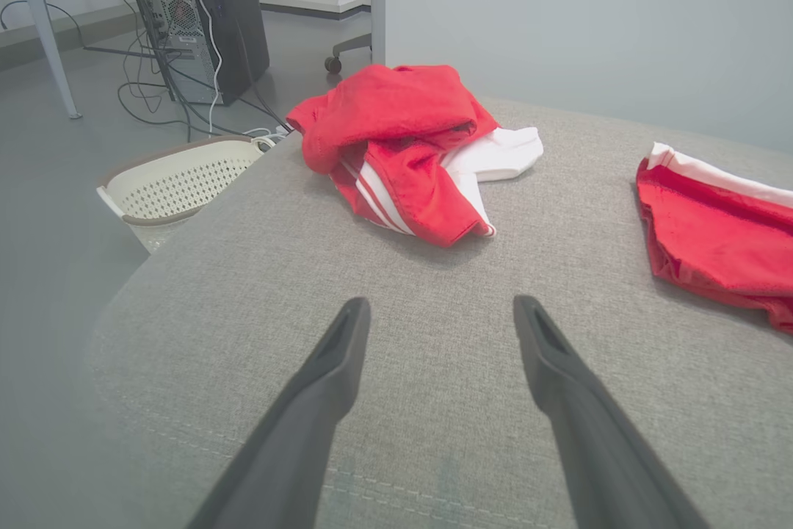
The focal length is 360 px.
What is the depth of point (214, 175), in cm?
84.5
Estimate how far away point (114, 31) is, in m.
1.678
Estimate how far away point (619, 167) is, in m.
0.321
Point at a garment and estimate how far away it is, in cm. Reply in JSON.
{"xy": [400, 114], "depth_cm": 23.3}
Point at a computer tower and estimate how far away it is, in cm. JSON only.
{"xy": [181, 39], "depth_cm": 102.0}
